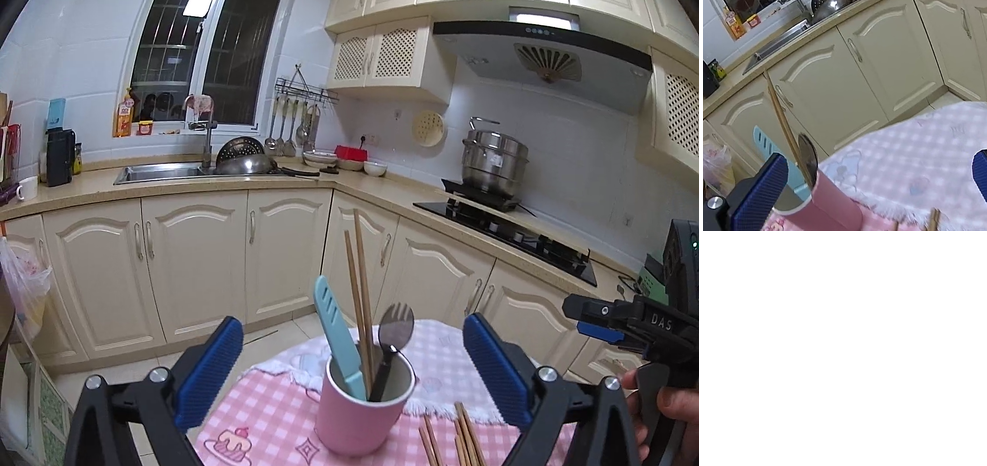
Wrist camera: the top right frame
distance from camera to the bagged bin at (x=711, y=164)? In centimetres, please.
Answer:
109.2 centimetres
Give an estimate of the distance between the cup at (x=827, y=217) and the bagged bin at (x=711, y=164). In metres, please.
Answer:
1.103 metres
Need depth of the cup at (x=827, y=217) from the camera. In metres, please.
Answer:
0.264 metres
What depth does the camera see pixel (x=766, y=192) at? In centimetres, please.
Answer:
9.7 centimetres
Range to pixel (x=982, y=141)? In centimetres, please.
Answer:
29.3 centimetres
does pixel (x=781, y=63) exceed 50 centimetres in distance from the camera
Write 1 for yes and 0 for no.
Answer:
1
